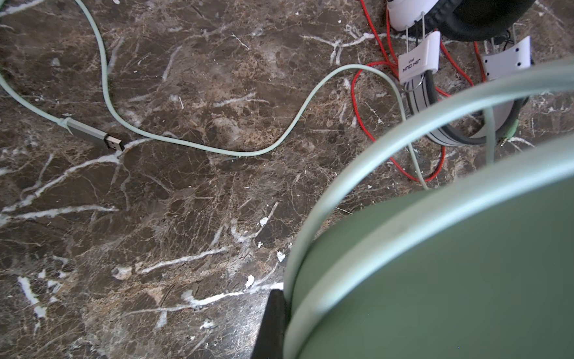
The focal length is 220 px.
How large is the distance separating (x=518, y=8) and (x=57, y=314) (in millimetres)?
543

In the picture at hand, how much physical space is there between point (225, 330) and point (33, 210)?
20.5cm

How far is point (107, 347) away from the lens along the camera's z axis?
202mm

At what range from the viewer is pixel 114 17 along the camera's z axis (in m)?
0.227

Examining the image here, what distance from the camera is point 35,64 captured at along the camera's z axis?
21.1 cm

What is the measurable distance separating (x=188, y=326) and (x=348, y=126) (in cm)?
26.1

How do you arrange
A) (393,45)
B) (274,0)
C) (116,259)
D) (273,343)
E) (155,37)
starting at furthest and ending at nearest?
(393,45)
(274,0)
(155,37)
(116,259)
(273,343)

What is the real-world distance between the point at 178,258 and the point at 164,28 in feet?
0.741

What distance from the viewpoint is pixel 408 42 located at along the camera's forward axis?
0.288 m

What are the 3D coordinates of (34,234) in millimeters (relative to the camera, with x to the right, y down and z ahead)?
(-227, 46, 199)

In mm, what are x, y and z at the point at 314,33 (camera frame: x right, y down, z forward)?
(33, -167, 265)

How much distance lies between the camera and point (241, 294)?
0.738 feet

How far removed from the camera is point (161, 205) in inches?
8.63

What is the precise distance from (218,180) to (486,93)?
215mm

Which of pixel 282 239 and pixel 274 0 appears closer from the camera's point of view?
pixel 282 239

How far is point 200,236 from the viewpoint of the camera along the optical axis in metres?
0.223

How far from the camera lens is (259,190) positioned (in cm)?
23.7

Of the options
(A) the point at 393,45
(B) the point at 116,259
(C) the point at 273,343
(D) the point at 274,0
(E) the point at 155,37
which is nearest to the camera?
(C) the point at 273,343

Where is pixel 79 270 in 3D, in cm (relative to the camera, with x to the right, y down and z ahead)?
(-19.0, 7.8, 20.3)

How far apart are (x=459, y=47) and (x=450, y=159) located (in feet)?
0.503

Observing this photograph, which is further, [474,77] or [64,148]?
[474,77]

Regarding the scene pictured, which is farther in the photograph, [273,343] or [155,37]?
[155,37]

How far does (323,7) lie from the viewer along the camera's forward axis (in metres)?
0.271
